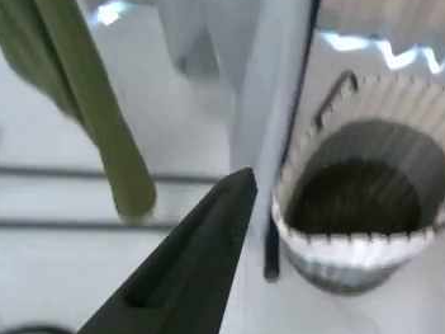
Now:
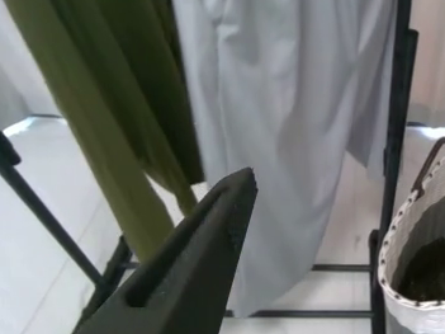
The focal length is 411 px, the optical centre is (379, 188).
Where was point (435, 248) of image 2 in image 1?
[332, 171]
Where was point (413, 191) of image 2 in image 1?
[313, 125]
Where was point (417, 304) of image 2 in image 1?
[308, 240]
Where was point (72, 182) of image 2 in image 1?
out of view
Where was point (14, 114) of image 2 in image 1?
out of view
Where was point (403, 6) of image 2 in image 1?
out of view
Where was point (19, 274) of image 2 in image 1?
out of view
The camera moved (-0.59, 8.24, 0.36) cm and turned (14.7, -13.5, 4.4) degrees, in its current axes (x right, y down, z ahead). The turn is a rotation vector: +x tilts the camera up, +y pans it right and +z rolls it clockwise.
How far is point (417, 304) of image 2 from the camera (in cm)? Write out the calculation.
Same point in image 1: (308, 240)
Lens distortion: small
With the camera's turn undone = (308, 240) rotated by (-14.7, 13.5, -4.4) degrees = (413, 354)
Parallax in y = 354 - 304 = 50 px
Pixels from centre = 354 - 188 = 166 px
Depth = (focal length · move down - pixels from centre · move ahead) / parallax = (411 · 8.24 - 166 · 0.36) / 50 = (3386.64 - 59.76) / 50 = 3326.88 / 50 = 66.5 cm
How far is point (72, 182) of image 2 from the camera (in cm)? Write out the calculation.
Same point in image 1: out of view, so can't triangulate
Depth by eye ≈ 132.0 cm
